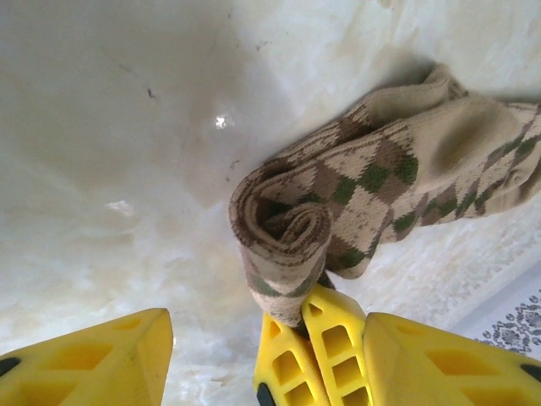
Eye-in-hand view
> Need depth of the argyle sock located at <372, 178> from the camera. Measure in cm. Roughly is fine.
13 cm
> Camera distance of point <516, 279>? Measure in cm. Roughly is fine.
66 cm
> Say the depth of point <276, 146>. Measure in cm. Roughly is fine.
11 cm
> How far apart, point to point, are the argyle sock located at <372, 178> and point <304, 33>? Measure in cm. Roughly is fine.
6 cm
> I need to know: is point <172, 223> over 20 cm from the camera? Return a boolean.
false
